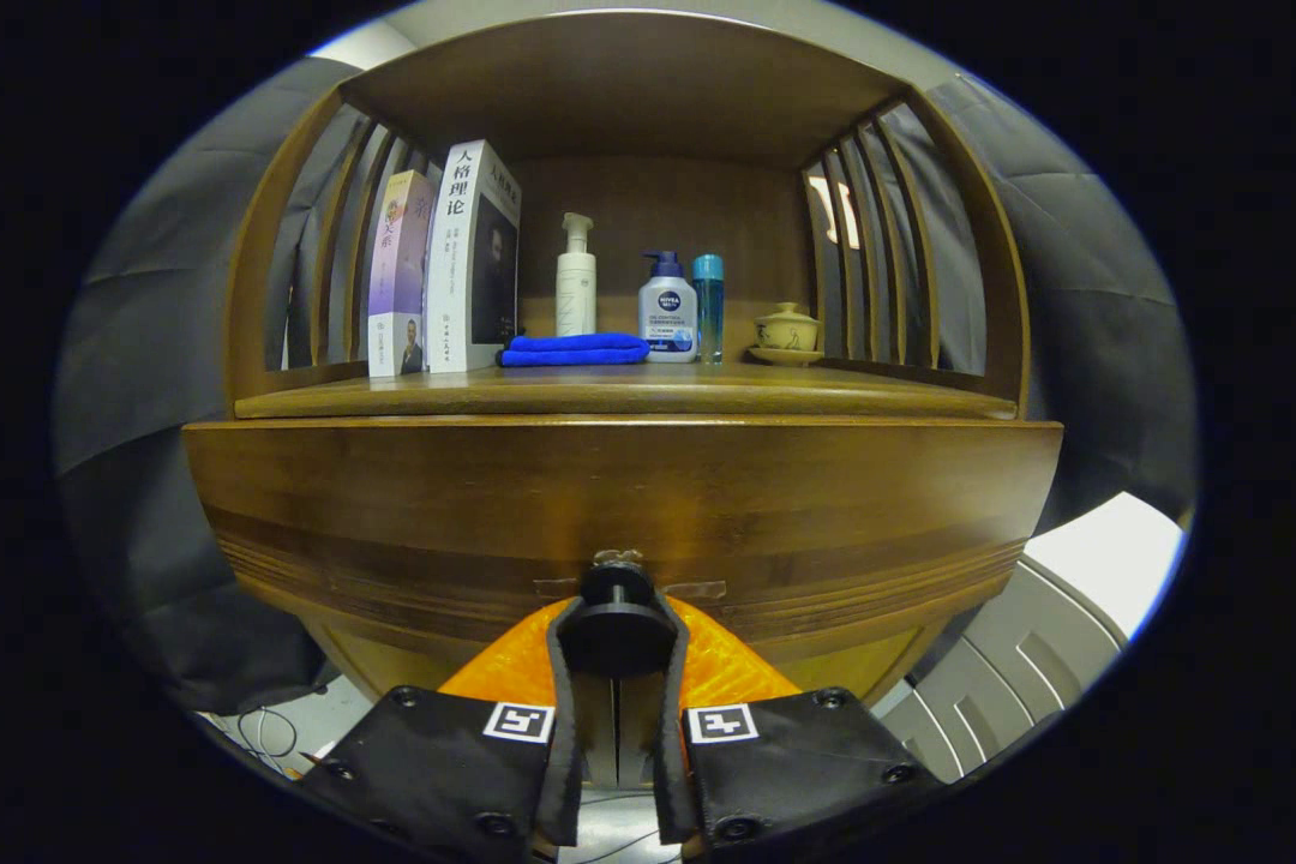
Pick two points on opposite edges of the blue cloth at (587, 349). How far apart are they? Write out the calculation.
True span: about 13.3 cm
Endpoints: (503, 351), (648, 348)
Span in pixels = sqrt((648 - 503)^2 + (351 - 348)^2) = 145 px
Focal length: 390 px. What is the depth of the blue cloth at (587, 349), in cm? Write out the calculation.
Distance from the camera = focal length * true span / span in pixels = 390 * 13.3 / 145 = 35.8 cm
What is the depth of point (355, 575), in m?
0.154
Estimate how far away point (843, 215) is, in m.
0.353
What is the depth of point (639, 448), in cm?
13.7
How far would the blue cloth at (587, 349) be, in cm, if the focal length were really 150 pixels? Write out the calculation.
Distance from the camera = focal length * true span / span in pixels = 150 * 13.3 / 145 = 13.8 cm
